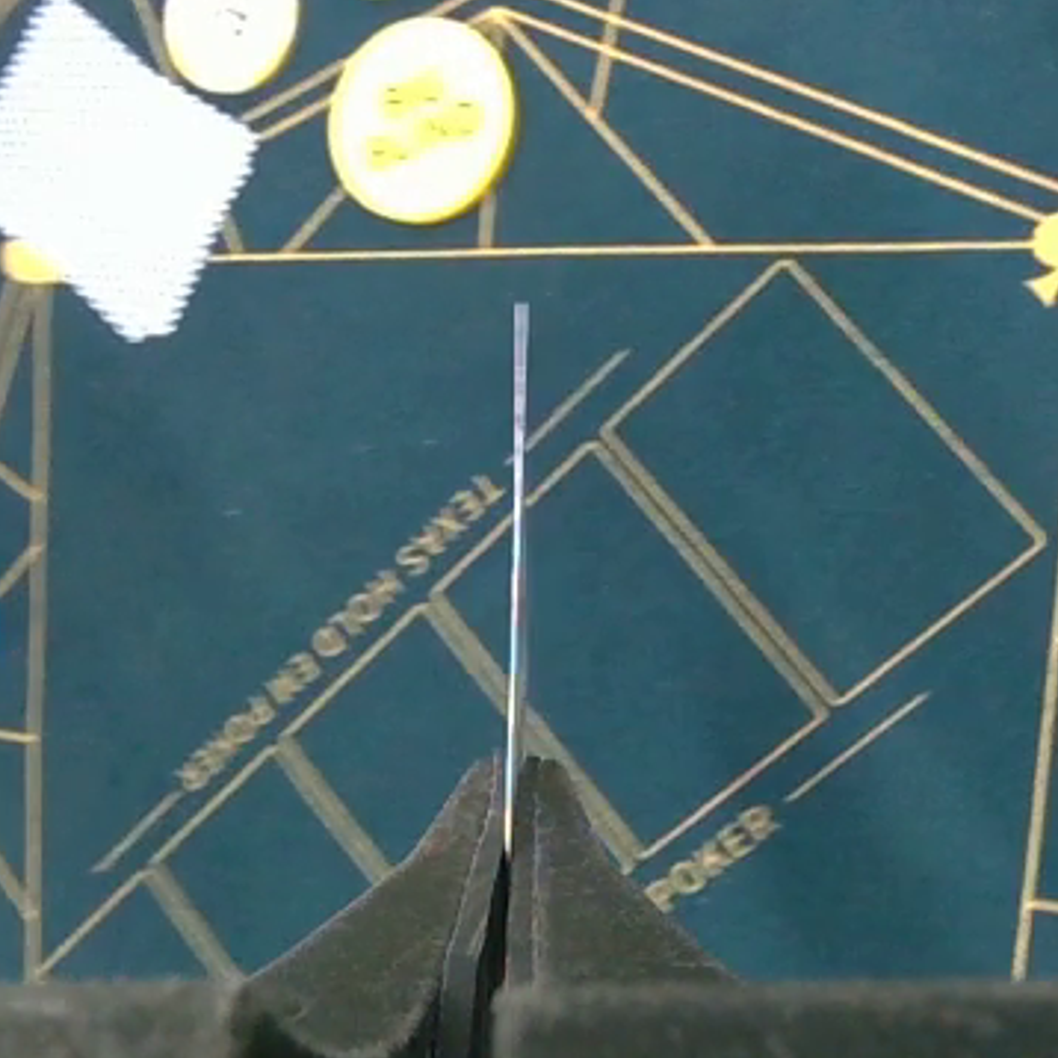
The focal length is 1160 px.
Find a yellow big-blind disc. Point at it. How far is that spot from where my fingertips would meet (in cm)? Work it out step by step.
Where the fingertips would meet: pixel (525, 787), depth ≈ 14.9 cm
Yellow big-blind disc: pixel (421, 137), depth ≈ 29.8 cm
Ahead = object depth - fingertip depth = 29.8 - 14.9 = 14.9 cm
Right of the fingertips ≈ -3.3 cm
Down from the fingertips ≈ -14.8 cm
Total distance = √(ahead² + right² + down²) = √(14.9² + (-3.3)² + (-14.8)²) = 21.3 cm
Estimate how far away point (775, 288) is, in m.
0.272
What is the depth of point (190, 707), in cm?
33.9
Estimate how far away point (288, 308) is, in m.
0.318
